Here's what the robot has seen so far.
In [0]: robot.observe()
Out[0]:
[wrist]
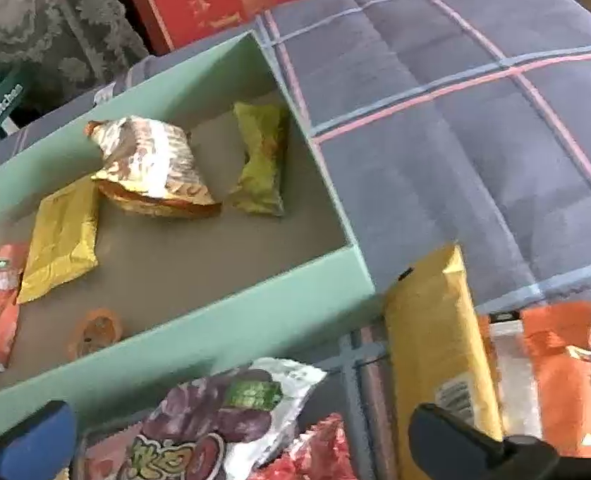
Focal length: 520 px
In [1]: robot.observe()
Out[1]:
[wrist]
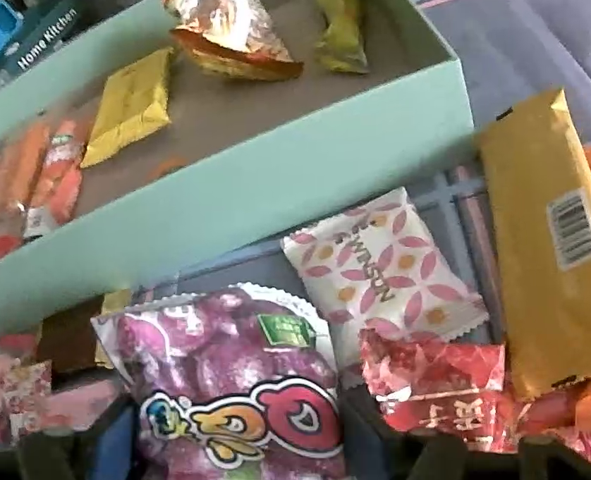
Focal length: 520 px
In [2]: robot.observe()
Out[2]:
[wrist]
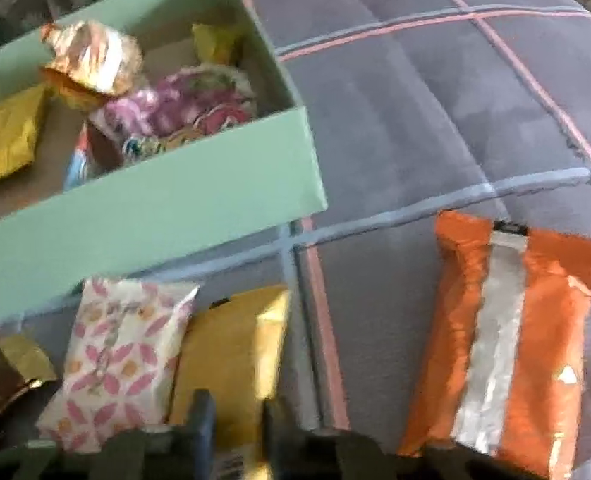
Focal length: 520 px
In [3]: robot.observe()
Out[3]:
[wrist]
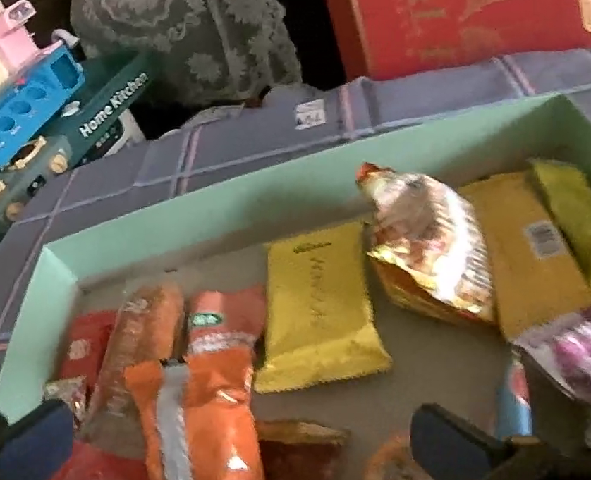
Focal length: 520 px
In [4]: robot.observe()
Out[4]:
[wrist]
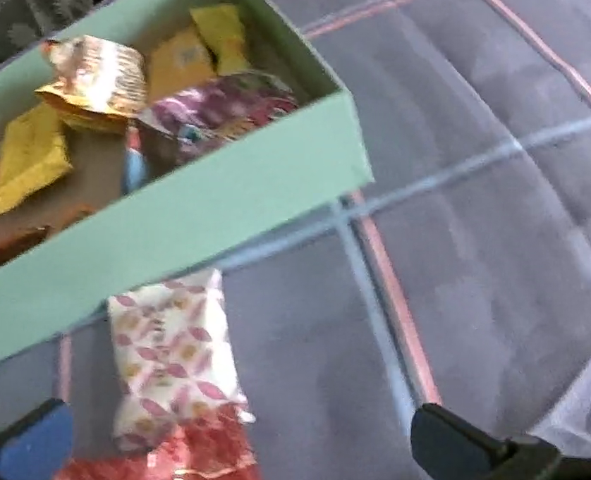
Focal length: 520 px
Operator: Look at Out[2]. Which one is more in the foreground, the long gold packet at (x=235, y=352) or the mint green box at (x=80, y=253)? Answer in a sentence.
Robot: The long gold packet is closest.
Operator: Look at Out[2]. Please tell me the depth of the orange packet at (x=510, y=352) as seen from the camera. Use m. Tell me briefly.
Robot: Somewhere near 0.154m.
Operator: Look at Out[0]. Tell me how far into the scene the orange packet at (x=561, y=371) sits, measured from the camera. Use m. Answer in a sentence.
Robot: I'd estimate 0.182m.
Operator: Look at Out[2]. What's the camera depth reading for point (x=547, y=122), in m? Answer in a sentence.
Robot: I'd say 0.256m.
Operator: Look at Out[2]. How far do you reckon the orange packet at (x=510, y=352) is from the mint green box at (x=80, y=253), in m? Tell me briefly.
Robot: Somewhere around 0.182m.
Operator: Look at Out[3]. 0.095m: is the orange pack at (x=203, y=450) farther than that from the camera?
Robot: Yes.
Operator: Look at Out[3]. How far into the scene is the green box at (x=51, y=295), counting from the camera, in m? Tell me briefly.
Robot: About 0.348m from the camera.
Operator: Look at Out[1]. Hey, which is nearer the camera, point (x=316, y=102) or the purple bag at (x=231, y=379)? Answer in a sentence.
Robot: It looks like the purple bag at (x=231, y=379) is nearer.
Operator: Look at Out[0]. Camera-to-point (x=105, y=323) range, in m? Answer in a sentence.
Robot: I'd estimate 0.290m.
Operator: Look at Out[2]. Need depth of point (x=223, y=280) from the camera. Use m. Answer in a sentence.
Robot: The depth is 0.227m.
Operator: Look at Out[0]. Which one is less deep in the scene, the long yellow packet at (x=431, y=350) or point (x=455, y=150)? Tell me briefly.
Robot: Going with the long yellow packet at (x=431, y=350).
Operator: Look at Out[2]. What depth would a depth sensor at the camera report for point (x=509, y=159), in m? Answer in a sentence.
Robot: Point (x=509, y=159) sits about 0.240m away.
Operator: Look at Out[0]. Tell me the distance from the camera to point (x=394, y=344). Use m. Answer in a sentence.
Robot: I'd estimate 0.231m.
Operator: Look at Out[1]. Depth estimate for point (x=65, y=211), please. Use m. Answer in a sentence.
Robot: I'd estimate 0.326m.
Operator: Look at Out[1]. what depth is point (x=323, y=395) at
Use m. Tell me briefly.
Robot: 0.123m, roughly.
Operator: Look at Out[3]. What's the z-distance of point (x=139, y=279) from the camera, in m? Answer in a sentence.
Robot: It's roughly 0.371m from the lens.
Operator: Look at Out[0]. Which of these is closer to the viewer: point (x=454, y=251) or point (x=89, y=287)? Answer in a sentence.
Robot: The nearer one is point (x=454, y=251).
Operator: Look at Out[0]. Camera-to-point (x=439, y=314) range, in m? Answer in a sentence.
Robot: The camera is 0.212m from point (x=439, y=314).
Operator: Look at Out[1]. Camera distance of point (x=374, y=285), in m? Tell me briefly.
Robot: Roughly 0.204m from the viewpoint.
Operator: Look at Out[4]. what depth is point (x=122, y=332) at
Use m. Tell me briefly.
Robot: Close to 0.238m.
